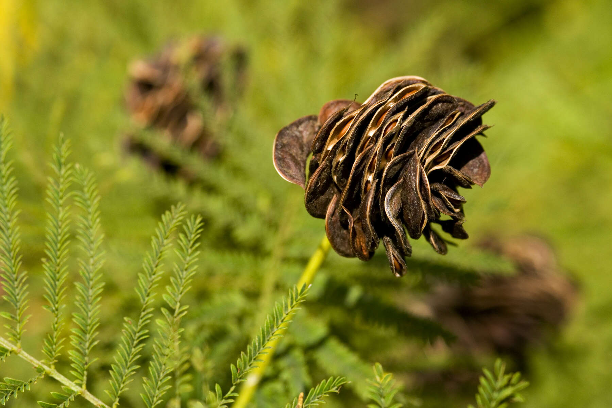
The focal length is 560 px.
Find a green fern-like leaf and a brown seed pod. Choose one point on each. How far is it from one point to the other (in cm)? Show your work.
Green fern-like leaf: at (57, 246), depth: about 8.6 cm
Brown seed pod: at (387, 166), depth: about 7.6 cm
Offset across the image: about 5.0 cm
Depth offset = 8.6 - 7.6 = 1.0 cm
Distance = sqrt(offset across the image^2 + depth offset^2) = sqrt(5.0^2 + 1.0^2) = 5.1 cm
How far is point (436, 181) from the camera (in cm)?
8.1
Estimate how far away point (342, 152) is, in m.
0.079
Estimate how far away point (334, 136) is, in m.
0.079
